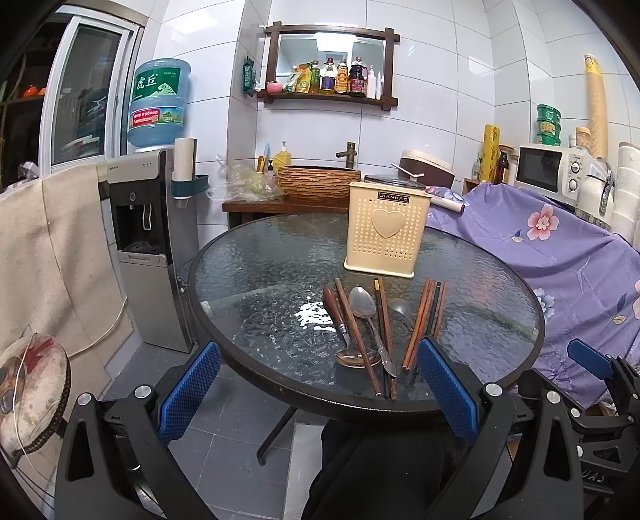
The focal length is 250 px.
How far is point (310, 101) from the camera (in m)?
1.153
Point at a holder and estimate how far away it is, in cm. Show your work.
Location: (387, 230)
Edge pixels: (348, 224), (422, 235)
Span in the image = sqrt((422 - 348)**2 + (235 - 224)**2) = 75 px
Real span ~ 13.1 cm
Depth = focal length * real span / span in the image = 250 * 13.1 / 75 = 43.7 cm
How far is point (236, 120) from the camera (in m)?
0.939
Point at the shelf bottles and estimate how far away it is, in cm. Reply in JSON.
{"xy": [340, 76], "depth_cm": 100.9}
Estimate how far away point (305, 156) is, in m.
1.295
